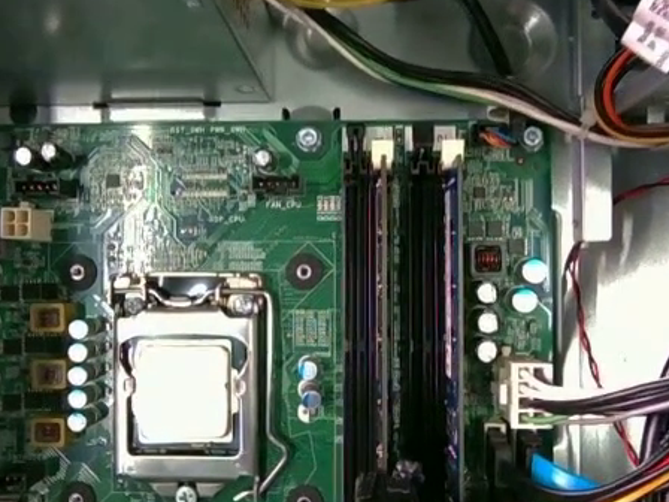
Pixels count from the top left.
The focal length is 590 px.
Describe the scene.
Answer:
The photo looks down into an open computer case with a green circuit board inside. A processor sits in a metal frame at the lower left, with tall memory slots to its right. Bundles of coloured wires run along the top and right side.
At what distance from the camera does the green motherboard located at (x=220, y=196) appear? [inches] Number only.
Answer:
7.7
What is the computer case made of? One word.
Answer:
Metal
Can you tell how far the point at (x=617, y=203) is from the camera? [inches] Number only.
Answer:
8.0
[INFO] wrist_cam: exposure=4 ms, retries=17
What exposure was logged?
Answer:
The logged exposure was 4 ms.
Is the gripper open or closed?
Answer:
I can't tell, because no gripper is clearly visible in the photo.
